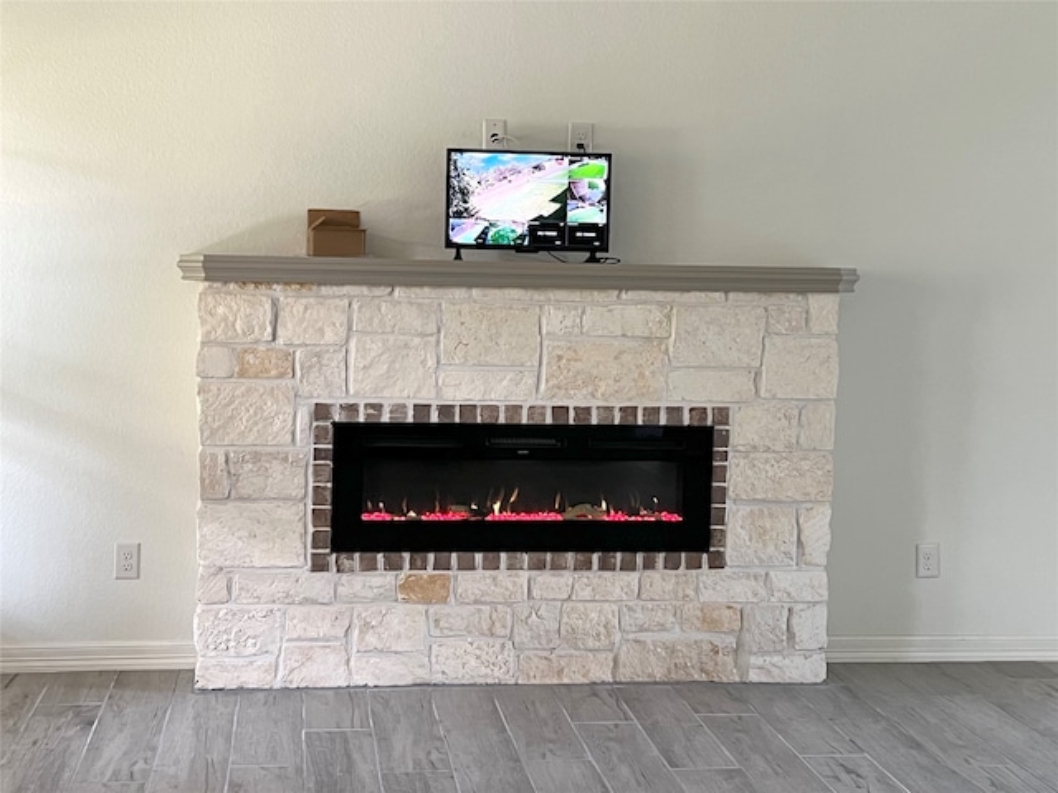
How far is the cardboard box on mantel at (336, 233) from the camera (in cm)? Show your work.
Opposite edges: (306, 233), (366, 233)
Actual size ≈ 18.2 cm
Size in pixels = 366 − 306 = 60 px
Focal length ≈ 1300 px
Depth = focal length × actual size / size in pixels = 1300 × 18.2 / 60 = 394.3 cm
